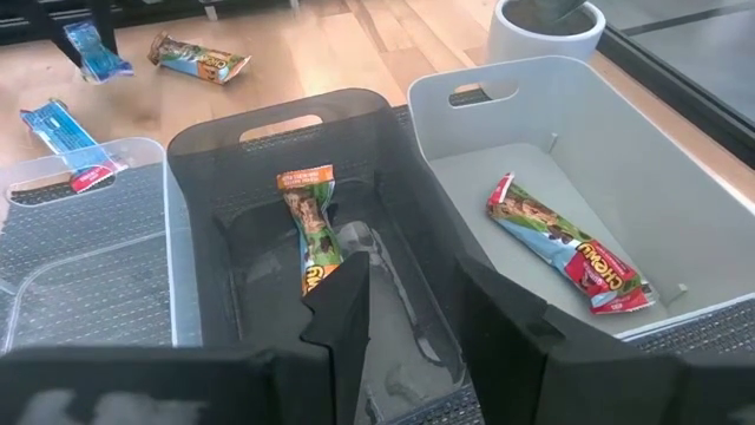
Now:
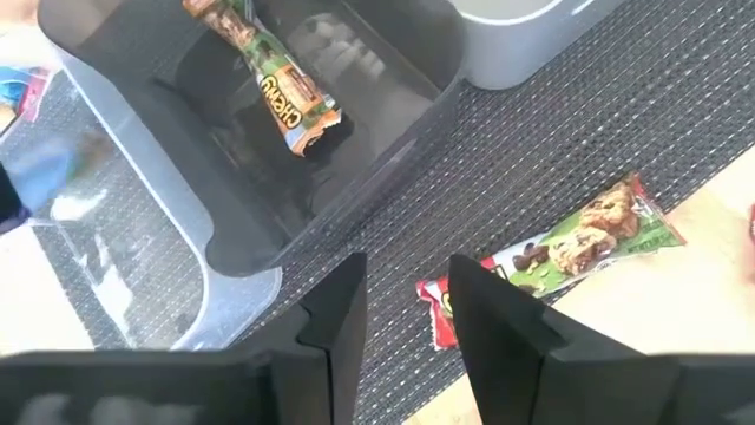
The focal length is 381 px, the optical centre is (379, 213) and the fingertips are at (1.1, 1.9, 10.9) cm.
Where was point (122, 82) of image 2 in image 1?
[192, 203]
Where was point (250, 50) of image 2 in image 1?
[314, 238]
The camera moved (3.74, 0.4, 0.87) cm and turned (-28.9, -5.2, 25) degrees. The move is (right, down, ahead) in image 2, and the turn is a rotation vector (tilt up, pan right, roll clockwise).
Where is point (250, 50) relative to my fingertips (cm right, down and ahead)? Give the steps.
Same point in image 1: (314, 238)
Lens distortion: small
Corrected for the turn = (314, 238) rotated by (28.9, 5.2, -25) degrees = (319, 63)
Shift in x = 319 - 250 = 69 px
Pixels from centre = 319 - 379 = -60 px
Depth = (focal length × move right - pixels from centre × move ahead) / shift = (381 × 3.74 - (-60) × 0.87) / 69 = (1424.94 - (-52.2)) / 69 = 1477.14 / 69 = 21.4 cm
Right of the camera = (x - centre x) × depth / focal length = (250 - 379) × 21.4 / 381 = -7.2 cm
Down from the camera = (y - centre y) × depth / focal length = (50 - 213) × 21.4 / 381 = -9.2 cm
From the fingertips = (right, down, depth) - fingertips = (-7.2, -9.2, 21.4) - (1.1, 1.9, 10.9) = (-8.3, -11.1, 10.5) cm
Would closing now pinch that exact spot? no
